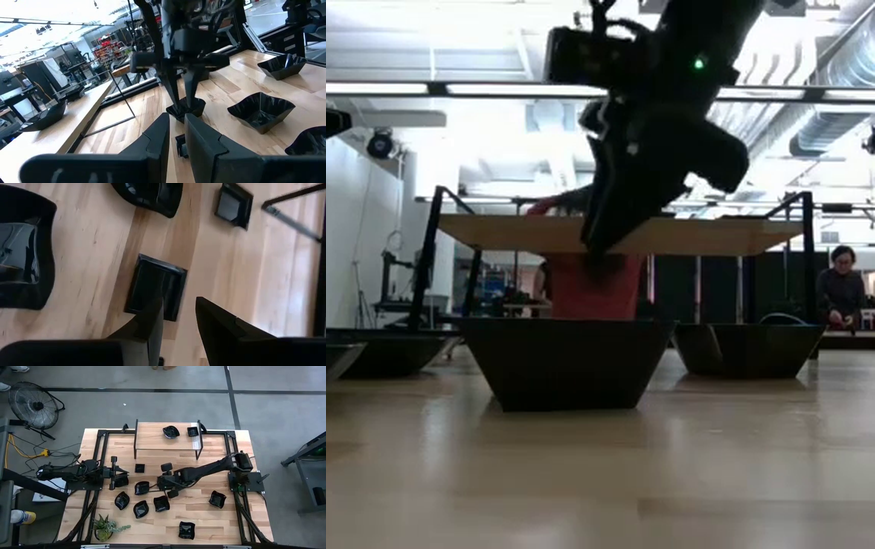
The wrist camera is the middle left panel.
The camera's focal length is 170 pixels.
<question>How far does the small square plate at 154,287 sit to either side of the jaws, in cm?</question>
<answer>Left: 2.3 cm</answer>
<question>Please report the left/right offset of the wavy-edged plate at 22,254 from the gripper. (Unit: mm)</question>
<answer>Left: 131 mm</answer>
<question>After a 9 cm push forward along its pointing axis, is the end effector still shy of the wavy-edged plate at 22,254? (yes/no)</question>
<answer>No</answer>
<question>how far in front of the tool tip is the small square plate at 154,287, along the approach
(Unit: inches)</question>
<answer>3.1 in</answer>
